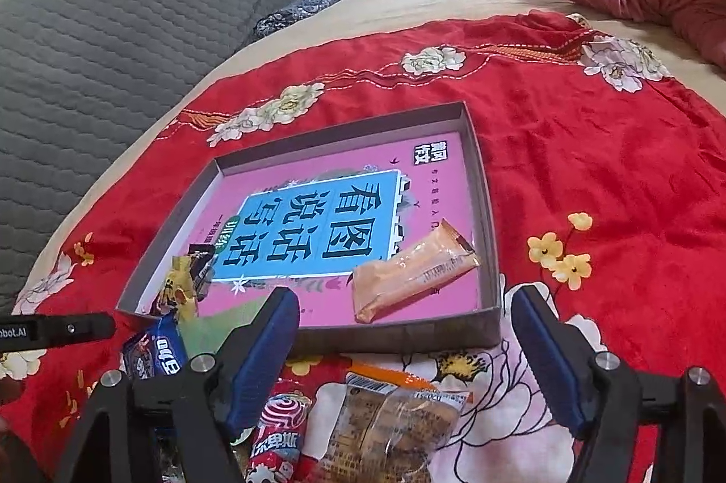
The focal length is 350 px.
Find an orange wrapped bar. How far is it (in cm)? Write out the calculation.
Position in the image: (415, 276)
Opposite edges: (352, 303), (465, 240)
Size in the image = √((465 - 352)² + (303 - 240)²) = 129 px
Actual size ≈ 7.8 cm
Depth = focal length · actual size / size in the image = 350 · 7.8 / 129 = 21.2 cm
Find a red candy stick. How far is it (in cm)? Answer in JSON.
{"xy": [276, 443], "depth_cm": 13.3}
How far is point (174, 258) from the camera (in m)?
0.19
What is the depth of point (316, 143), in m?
0.36
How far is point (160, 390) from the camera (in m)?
0.06
